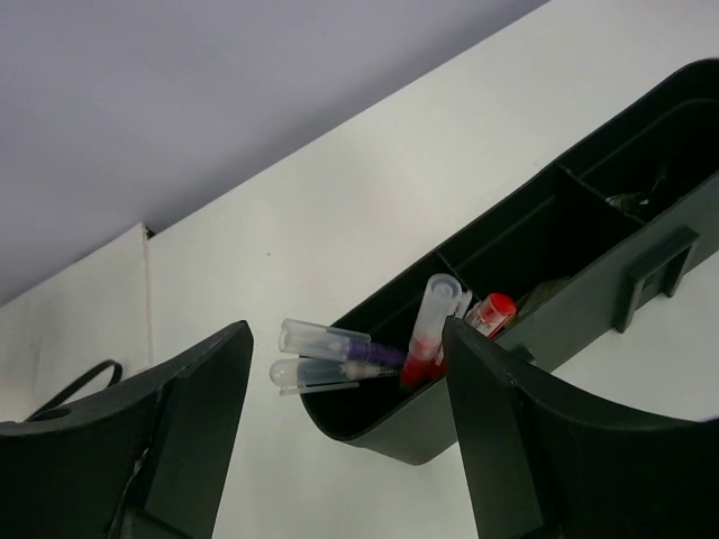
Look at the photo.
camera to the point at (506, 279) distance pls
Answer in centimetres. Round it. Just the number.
24
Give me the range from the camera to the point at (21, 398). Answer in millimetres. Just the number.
414
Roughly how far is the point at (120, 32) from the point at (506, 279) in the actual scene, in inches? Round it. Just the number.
13
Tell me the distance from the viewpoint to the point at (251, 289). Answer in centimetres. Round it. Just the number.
37
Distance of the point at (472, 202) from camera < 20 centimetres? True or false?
false
